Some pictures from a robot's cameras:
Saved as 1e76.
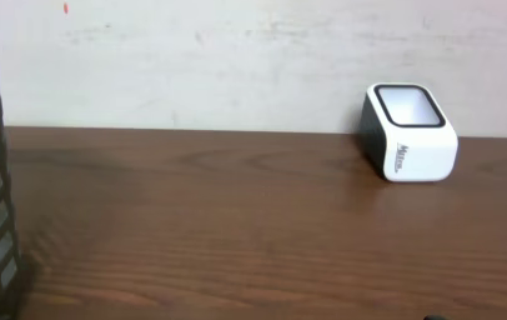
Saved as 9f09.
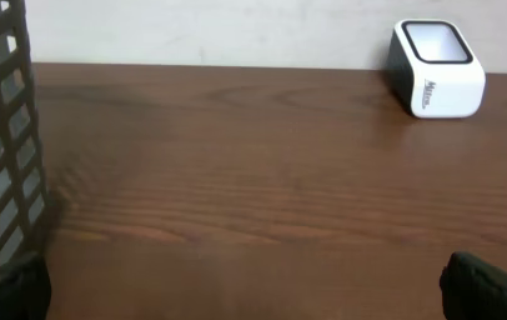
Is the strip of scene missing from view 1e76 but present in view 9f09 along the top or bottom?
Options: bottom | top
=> bottom
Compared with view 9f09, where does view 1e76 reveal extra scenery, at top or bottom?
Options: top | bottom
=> top
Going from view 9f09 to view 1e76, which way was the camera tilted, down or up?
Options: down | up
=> up
